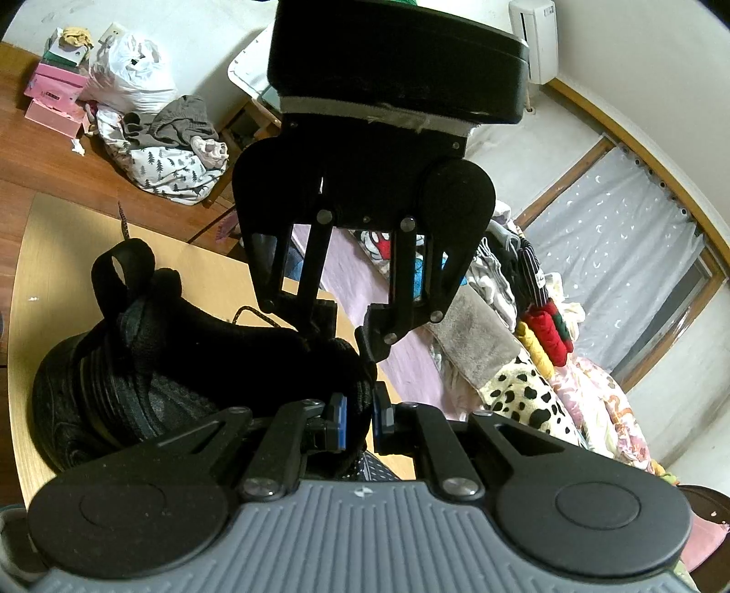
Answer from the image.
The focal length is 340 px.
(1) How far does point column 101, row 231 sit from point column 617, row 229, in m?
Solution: Roughly 2.77 m in a straight line.
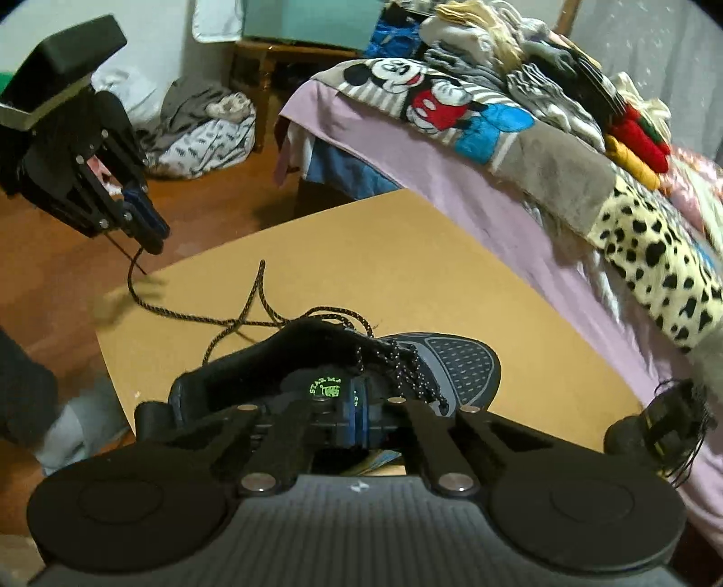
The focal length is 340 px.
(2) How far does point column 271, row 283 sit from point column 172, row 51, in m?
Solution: Roughly 1.30 m in a straight line.
